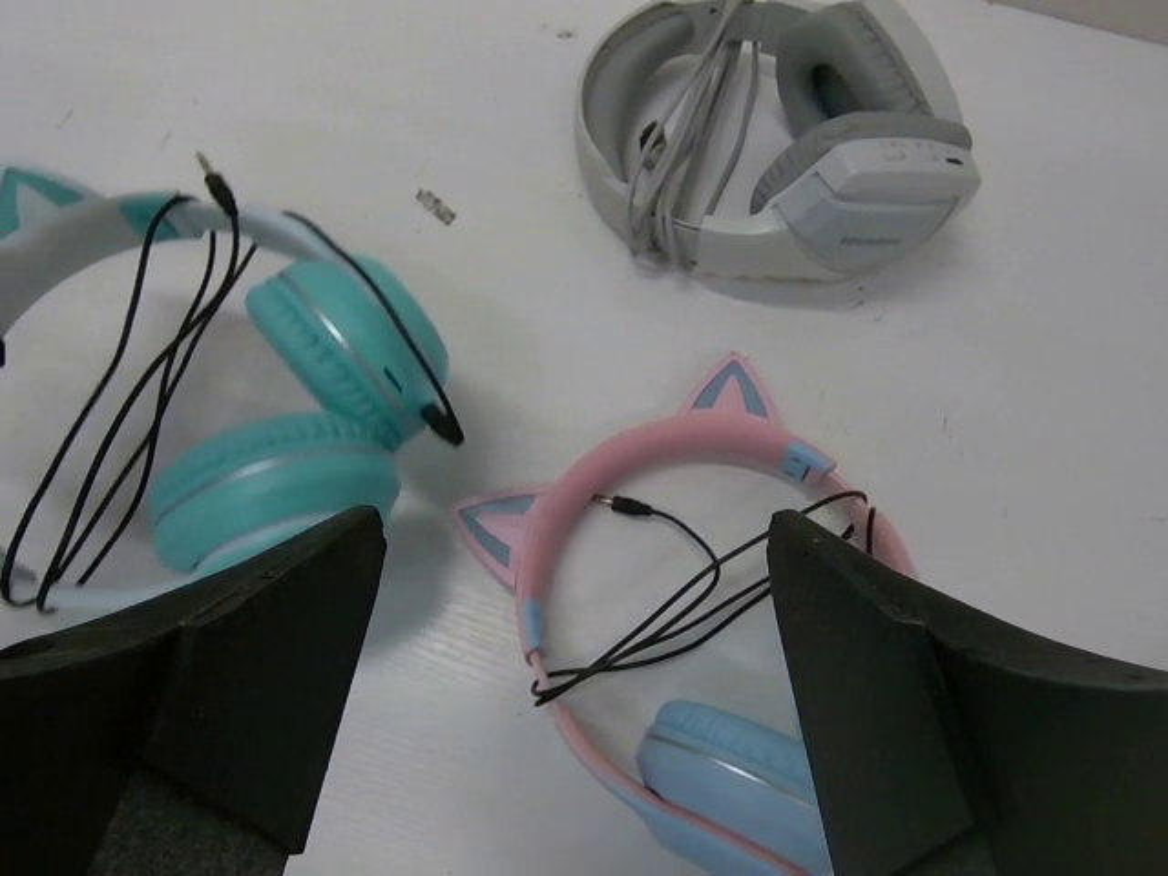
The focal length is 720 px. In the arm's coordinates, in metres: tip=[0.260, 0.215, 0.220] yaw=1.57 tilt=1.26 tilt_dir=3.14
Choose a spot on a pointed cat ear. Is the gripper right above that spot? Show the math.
Pointed cat ear: at (493, 524)
Where the gripper would land: (580, 639)
Error right in the image ≈ -0.041 m
Error up in the image ≈ 0.049 m
Image right, in the arm's axes = (cos(yaw), sin(yaw)) = (cos(1.57), sin(1.57)) = (0.001, 1.000)
Image up, in the arm's axes = (-sin(yaw), cos(yaw)) = (-1.000, 0.001)
Move = error right × image right + error up × image up = -0.041 × (0.001, 1.000) + 0.049 × (-1.000, 0.001) = (-0.049, -0.041) m
Target = tip + move = (0.260, 0.215) + (-0.049, -0.041) = (0.211, 0.174) m
Distance to move = √((-0.049)² + (-0.041)²) = 0.064 m
Lined up (within 0.02 m)? 0.064 ≥ 0.02, so no
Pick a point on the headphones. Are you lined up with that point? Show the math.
Headphones: at (878, 168)
Where the gripper would land: (580, 639)
Error right in the image ≈ 0.141 m
Error up in the image ≈ 0.210 m
Image right, in the arm's axes = (cos(yaw), sin(yaw)) = (cos(1.57), sin(1.57)) = (0.001, 1.000)
Image up, in the arm's axes = (-sin(yaw), cos(yaw)) = (-1.000, 0.001)
Move = error right × image right + error up × image up = 0.141 × (0.001, 1.000) + 0.210 × (-1.000, 0.001) = (-0.210, 0.141) m
Target = tip + move = (0.260, 0.215) + (-0.210, 0.141) = (0.050, 0.356) m
Distance to move = √((-0.210)² + 0.141²) = 0.253 m
Lined up (within 0.02 m)? 0.253 ≥ 0.02, so no
